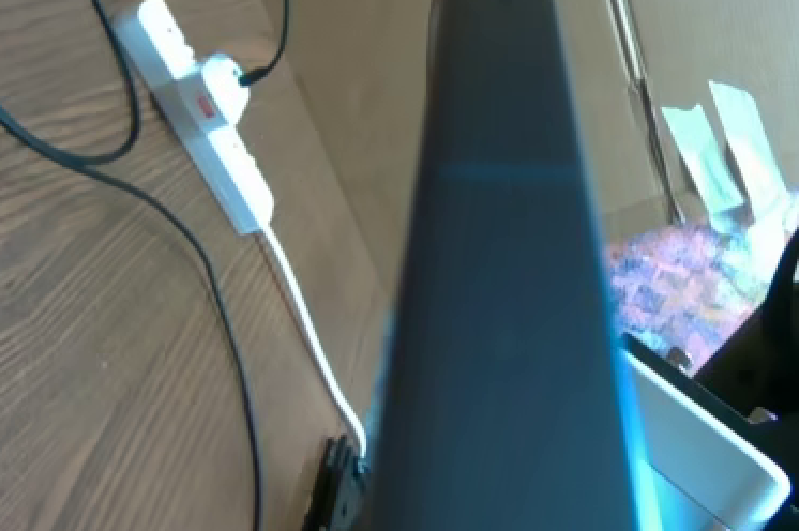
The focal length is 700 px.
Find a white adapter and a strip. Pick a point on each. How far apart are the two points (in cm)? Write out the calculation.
White adapter: pixel (198, 90), depth ~ 53.2 cm
Strip: pixel (688, 125), depth ~ 96.8 cm
Gap across the image ~ 53.3 cm
Depth gap = 96.8 - 53.2 = 43.6 cm
Distance = sqrt(gap across the image**2 + depth gap**2) = sqrt(53.3**2 + 43.6**2) = 68.9 cm
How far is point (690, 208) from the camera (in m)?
1.02
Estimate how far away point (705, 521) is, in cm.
11.9
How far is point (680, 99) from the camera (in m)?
0.95
